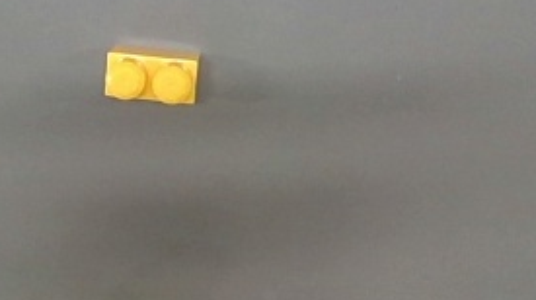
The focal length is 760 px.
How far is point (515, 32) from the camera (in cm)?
55.9
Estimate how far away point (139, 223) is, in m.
0.581
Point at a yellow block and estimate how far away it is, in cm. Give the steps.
Position in the image: (137, 73)
Opposite edges: (106, 72), (195, 79)
Size in pixels = √((195 − 106)² + (79 − 72)²) = 89 px
True size ≈ 6.0 cm
Distance from the camera = focal length × true size / size in pixels = 760 × 6.0 / 89 = 51.2 cm
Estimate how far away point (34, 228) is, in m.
0.579
